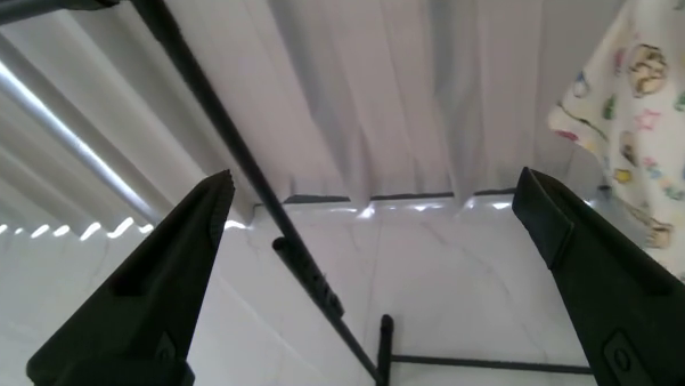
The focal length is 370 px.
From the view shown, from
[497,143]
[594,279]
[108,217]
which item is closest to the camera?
[594,279]

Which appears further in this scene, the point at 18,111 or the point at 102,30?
the point at 18,111

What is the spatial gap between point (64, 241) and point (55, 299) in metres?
0.361

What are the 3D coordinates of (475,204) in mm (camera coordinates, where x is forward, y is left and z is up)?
(1396, -506, -46)

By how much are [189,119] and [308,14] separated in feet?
2.000

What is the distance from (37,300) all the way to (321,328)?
143.2cm

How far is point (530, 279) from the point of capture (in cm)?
116.3

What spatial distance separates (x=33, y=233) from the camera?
2.020 metres

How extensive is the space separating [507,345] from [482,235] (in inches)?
14.99

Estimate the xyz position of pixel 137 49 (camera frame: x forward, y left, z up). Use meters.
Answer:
(1.135, 0.636, 0.444)

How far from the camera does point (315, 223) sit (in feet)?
5.112

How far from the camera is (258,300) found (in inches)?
54.61

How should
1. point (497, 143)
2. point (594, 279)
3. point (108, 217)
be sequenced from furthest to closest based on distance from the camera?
point (108, 217)
point (497, 143)
point (594, 279)

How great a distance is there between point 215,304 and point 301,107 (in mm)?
821

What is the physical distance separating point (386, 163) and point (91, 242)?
154.5cm

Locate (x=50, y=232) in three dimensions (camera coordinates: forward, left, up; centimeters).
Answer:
(198.9, 158.2, -21.4)

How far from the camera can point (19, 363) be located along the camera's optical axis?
150.5 cm

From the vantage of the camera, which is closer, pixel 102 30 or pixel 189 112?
pixel 102 30

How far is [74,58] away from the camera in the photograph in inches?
43.76

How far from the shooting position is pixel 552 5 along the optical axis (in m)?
0.897

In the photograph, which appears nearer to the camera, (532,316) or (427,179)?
(532,316)

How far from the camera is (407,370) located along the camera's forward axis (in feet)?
3.583

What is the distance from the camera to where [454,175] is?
133.8 centimetres
